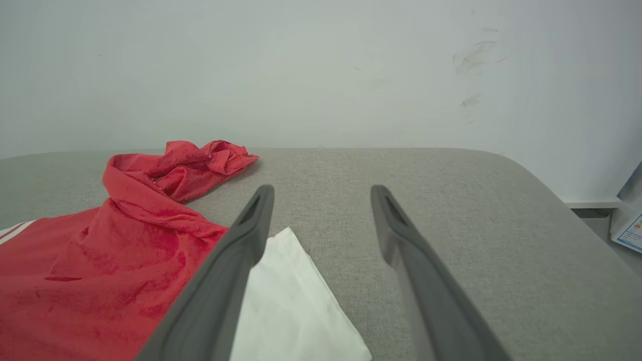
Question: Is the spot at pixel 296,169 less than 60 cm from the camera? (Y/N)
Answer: Y

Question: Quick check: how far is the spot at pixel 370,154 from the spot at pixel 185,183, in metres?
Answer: 0.280 m

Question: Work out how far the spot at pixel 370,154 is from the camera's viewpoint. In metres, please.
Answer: 0.414 m

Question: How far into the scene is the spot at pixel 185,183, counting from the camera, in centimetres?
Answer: 30.2 cm

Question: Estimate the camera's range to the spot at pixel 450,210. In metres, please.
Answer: 0.291 m

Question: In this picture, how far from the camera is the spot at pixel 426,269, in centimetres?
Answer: 7.0 cm

